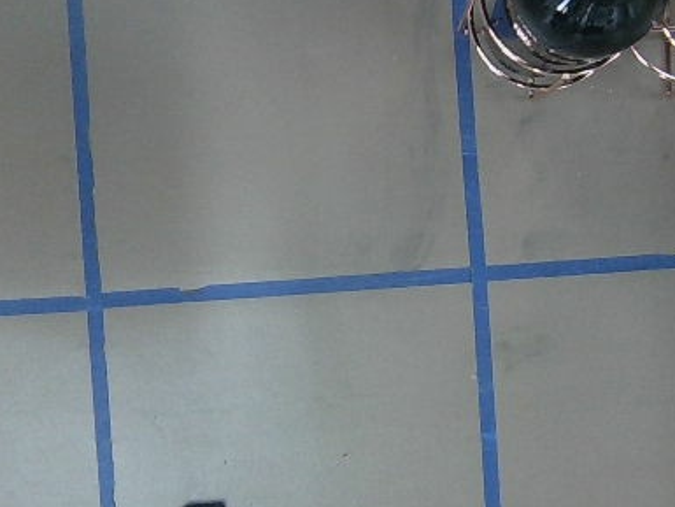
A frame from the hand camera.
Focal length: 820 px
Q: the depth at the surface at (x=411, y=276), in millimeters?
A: I'd estimate 520 mm.
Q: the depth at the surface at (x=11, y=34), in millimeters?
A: I'd estimate 531 mm.
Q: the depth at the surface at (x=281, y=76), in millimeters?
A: I'd estimate 519 mm.
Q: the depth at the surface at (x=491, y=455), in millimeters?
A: I'd estimate 523 mm.
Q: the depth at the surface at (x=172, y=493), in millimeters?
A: I'd estimate 541 mm.
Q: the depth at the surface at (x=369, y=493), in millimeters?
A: I'd estimate 531 mm.
